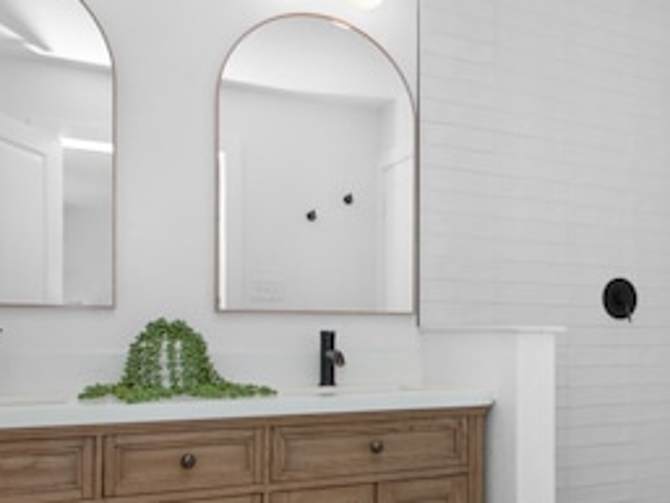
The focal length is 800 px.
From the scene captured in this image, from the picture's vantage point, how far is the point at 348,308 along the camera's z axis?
9.35ft

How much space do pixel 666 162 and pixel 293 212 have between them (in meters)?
1.68

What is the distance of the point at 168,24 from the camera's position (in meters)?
2.81

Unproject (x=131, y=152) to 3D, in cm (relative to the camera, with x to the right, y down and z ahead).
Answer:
(-59, -29, 273)

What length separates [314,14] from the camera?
116 inches

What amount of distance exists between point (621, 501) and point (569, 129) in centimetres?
157

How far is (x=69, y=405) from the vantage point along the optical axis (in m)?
2.09

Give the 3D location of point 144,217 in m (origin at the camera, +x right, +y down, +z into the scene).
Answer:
(-0.55, -0.09, 2.72)

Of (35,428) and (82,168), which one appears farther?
(82,168)

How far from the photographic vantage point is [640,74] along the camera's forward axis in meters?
3.35

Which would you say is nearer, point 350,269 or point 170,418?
point 170,418

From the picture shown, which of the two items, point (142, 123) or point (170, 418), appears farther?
point (142, 123)

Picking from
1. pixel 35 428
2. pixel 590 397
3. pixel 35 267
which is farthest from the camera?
pixel 590 397

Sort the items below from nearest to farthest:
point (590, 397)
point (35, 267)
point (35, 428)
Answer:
point (35, 428)
point (35, 267)
point (590, 397)

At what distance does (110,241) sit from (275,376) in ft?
2.11

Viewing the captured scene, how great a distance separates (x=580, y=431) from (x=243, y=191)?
158cm

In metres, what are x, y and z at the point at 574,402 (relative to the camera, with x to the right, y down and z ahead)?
(0.97, 0.61, 3.10)

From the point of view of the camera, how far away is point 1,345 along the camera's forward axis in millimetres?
2570

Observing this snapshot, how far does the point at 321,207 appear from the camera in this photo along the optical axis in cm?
288

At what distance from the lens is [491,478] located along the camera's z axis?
246cm

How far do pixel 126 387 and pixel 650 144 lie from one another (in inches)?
90.9

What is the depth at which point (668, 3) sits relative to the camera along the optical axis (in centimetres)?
342

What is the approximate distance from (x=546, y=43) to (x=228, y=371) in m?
1.78
